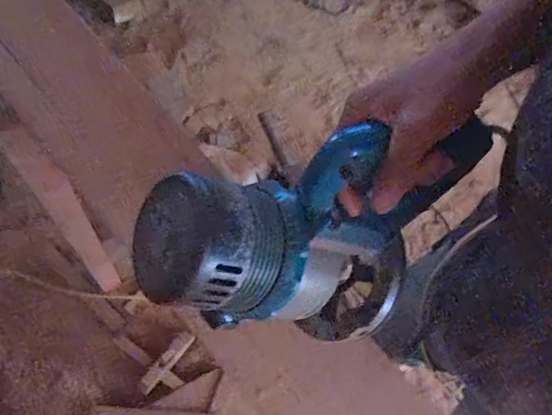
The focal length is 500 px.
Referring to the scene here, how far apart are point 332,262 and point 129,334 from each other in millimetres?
964

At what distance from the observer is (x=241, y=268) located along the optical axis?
1.190ft

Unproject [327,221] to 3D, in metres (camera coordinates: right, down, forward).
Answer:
(0.041, 0.011, 0.392)

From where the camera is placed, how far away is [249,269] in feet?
1.205

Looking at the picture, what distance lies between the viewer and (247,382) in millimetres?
1192

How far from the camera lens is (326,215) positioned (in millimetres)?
391

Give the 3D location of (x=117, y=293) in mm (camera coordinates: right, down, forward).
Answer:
(-399, 217, 1263)

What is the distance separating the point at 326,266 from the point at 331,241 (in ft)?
0.076

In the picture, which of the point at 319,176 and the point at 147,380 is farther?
the point at 147,380

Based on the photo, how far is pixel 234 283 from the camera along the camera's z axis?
36.4 cm

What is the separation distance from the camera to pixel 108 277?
1.250 meters

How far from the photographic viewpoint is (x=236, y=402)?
1.168 meters

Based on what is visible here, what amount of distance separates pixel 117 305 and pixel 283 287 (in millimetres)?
975

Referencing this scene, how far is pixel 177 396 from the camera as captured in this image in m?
1.165

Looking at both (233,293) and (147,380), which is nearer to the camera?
(233,293)

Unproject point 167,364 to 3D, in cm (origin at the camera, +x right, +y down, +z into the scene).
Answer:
(-26.3, 38.0, 120.0)

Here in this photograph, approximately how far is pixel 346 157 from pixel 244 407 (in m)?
0.944

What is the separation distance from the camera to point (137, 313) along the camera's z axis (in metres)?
1.259

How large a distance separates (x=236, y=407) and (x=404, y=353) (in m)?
0.749

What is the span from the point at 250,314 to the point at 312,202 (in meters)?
0.105
